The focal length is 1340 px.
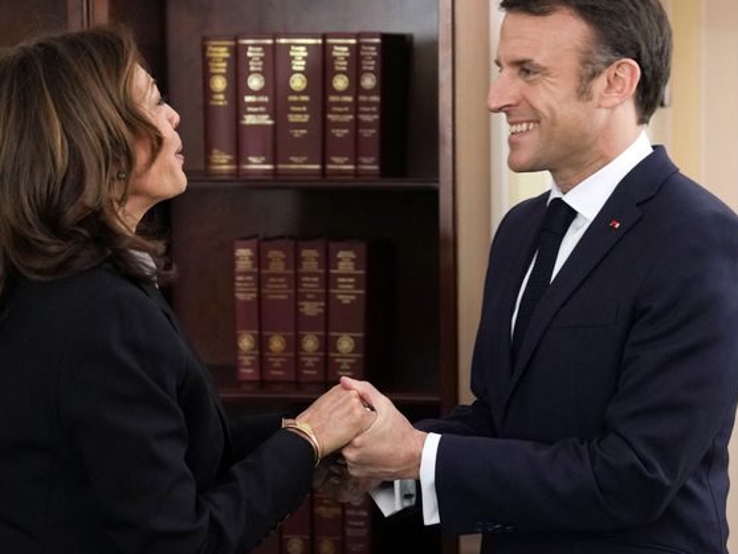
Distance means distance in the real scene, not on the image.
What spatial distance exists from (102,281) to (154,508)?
0.30 meters

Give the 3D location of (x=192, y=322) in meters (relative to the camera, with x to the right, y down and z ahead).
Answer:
(-0.46, 0.12, 3.46)

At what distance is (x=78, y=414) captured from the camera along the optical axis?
1.66m

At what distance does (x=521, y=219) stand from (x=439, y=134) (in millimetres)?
728

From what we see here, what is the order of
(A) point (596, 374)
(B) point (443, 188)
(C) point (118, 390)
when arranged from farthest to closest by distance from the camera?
(B) point (443, 188), (A) point (596, 374), (C) point (118, 390)

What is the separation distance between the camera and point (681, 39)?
341cm

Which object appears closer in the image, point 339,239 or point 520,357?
point 520,357

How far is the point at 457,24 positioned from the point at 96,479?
1.90 meters

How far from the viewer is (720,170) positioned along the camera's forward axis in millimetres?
3432

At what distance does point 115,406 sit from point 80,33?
543 mm

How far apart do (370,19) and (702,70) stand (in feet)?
2.81

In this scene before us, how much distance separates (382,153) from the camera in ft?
10.1

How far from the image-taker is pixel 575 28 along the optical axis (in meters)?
2.14

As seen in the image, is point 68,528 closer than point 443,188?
Yes

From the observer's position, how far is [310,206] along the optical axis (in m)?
3.41

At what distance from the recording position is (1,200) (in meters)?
1.72

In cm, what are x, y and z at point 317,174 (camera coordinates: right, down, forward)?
(-12, -24, 308)

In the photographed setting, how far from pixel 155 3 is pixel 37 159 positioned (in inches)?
67.0

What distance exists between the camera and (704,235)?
197 cm

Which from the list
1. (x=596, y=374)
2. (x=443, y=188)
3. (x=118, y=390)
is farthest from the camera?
(x=443, y=188)

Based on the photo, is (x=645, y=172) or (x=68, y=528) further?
(x=645, y=172)

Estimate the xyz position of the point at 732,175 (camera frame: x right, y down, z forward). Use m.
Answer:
(0.92, -0.26, 3.43)

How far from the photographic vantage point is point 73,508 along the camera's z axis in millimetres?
1721
